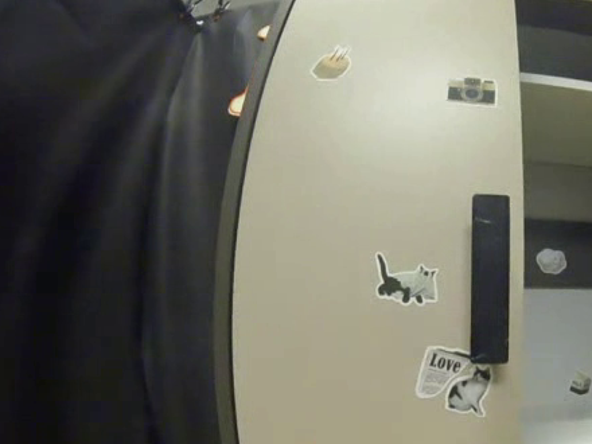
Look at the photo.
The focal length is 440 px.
### I'd like to know the distance between the spot at (467, 35) and the spot at (263, 316). In mm, please. Tell me briefly.
Straight line: 366mm.

### Can you tell if the spot at (466, 222) is more than 590mm away from the camera? Write 1 for yes and 0 for no.
0

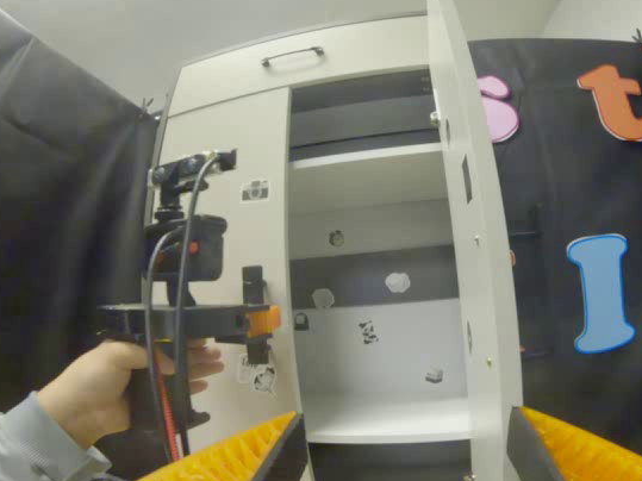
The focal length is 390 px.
### I'd like to know the distance between the spot at (276, 437) and the shoe cabinet located at (354, 76). In mm, please. Tell me briefly.
Straight line: 584mm.

### Can you tell if the shoe cabinet located at (354, 76) is more than 300mm away from the camera? Write 1 for yes and 0 for no.
1

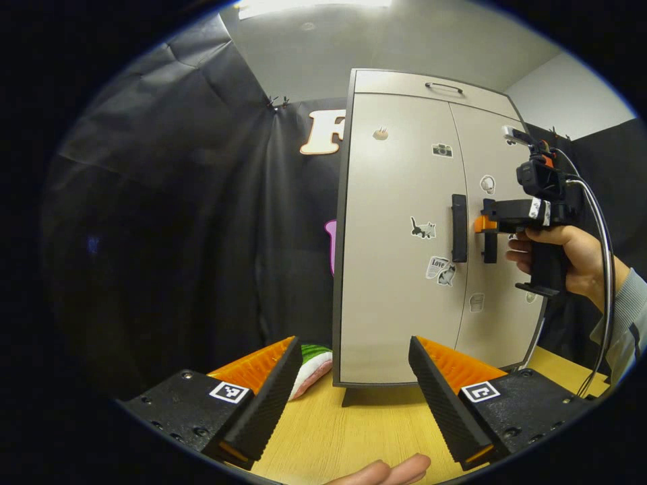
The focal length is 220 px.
### I'd like to know the distance between the double-door shoe cabinet located at (410, 236) and the spot at (304, 154). In mm, please. Tell me briefly.
Straight line: 706mm.

### Can you tell if the spot at (427, 230) is more than 200mm away from the camera? Write 1 for yes and 0 for no.
1

